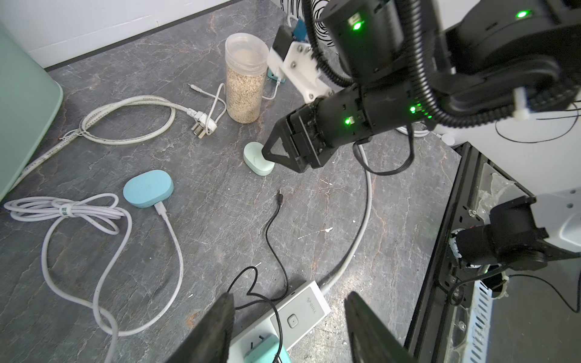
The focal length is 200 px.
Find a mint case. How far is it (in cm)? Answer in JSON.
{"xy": [256, 162], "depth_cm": 35.5}
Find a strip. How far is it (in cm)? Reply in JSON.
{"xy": [302, 311], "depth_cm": 26.6}
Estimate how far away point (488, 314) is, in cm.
36.3
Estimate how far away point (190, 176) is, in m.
0.329
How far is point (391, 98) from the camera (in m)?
0.183
